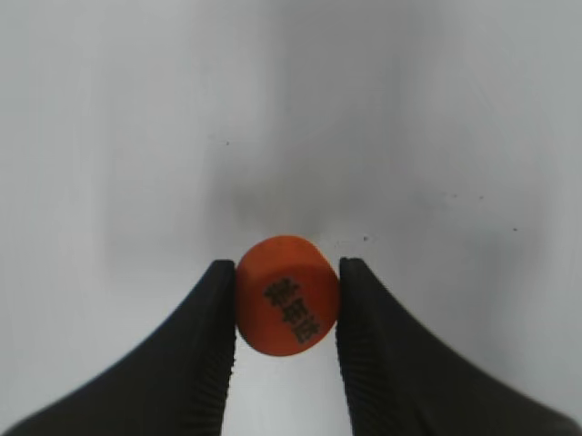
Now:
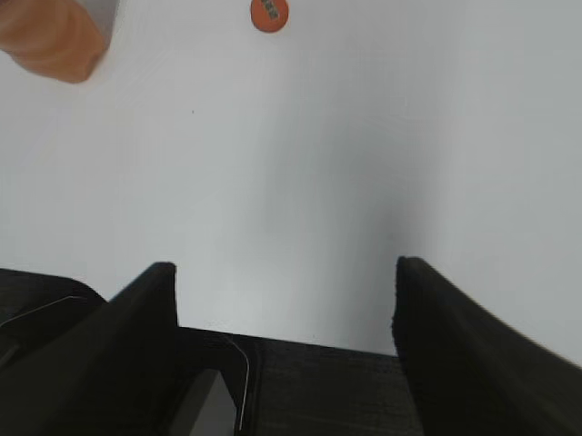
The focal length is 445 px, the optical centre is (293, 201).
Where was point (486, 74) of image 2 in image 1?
out of view
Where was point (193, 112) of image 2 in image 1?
out of view
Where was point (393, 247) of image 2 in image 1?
out of view
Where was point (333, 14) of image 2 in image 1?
[359, 224]
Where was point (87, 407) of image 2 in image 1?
on the gripper
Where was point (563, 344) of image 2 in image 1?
out of view
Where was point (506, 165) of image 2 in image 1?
out of view
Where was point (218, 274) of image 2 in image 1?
out of view
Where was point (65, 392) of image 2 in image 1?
on the gripper
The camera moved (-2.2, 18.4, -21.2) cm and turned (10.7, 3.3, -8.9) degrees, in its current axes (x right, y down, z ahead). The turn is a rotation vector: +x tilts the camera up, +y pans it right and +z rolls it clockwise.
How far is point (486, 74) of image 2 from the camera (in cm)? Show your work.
Same point in image 1: out of view, so can't triangulate
Estimated depth ~ 35.0 cm
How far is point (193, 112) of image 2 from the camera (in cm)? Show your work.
Same point in image 1: out of view, so can't triangulate
Estimated depth ~ 34.7 cm
